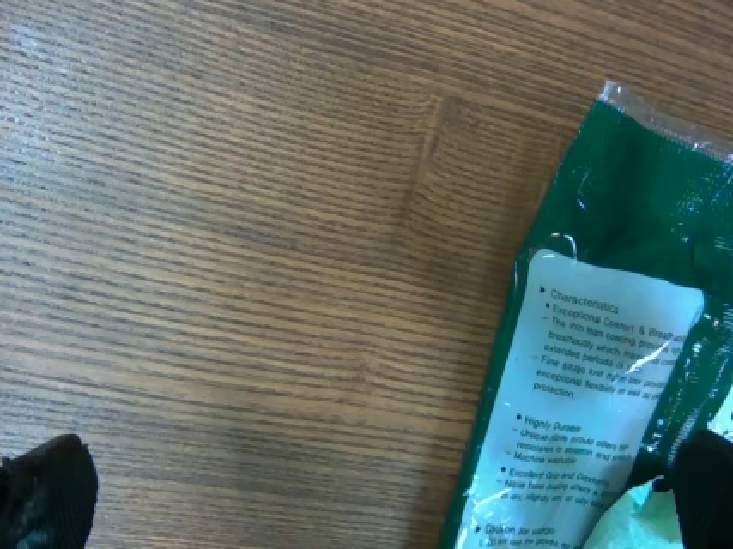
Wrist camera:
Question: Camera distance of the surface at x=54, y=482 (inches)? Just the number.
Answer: 3.1

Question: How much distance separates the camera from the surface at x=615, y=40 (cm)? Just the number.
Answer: 15.0

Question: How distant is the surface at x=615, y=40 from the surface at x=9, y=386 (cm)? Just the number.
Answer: 18.2

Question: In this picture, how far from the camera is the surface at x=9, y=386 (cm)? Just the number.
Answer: 13.8

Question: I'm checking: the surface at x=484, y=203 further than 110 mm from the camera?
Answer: yes

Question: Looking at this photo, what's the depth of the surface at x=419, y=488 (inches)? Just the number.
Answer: 6.3

